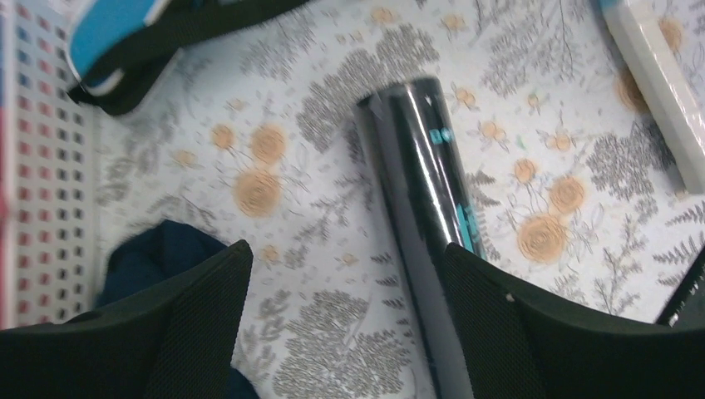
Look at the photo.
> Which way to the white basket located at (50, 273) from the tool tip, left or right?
Left, as far as I can tell.
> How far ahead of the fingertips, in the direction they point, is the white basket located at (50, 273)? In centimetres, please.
Approx. 3.8 cm.
